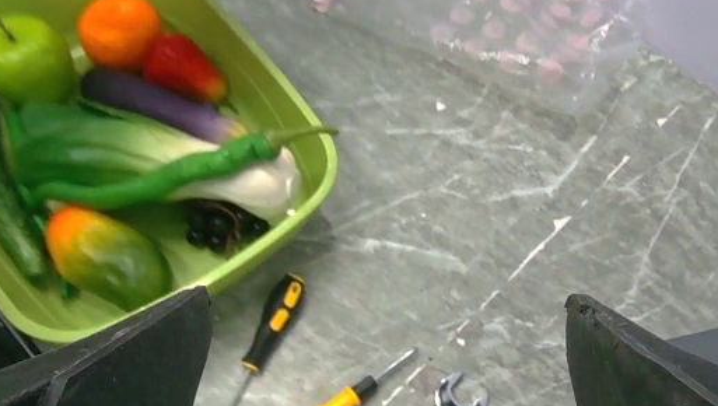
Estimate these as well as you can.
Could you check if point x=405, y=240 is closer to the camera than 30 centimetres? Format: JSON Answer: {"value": false}
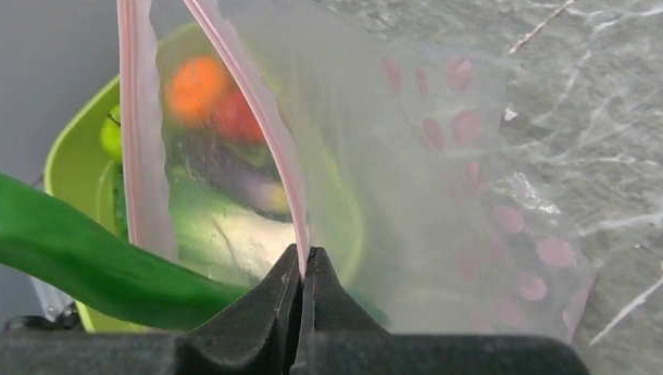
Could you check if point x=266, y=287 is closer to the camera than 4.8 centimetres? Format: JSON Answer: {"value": false}
